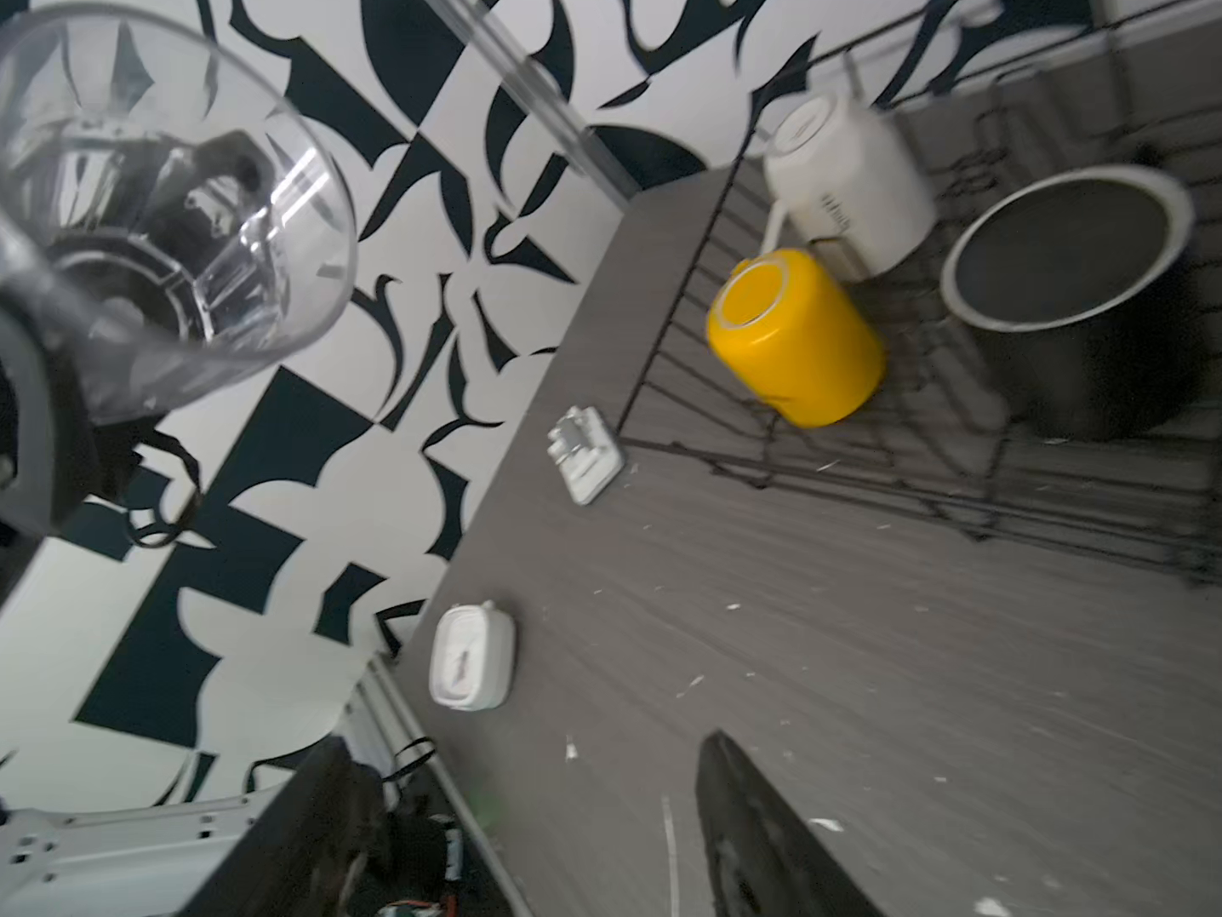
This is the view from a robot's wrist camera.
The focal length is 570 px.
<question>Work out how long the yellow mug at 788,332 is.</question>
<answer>12.0 cm.</answer>
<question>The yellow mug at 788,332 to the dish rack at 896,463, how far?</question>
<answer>11.9 cm.</answer>
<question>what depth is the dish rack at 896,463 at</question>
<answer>38.3 cm.</answer>
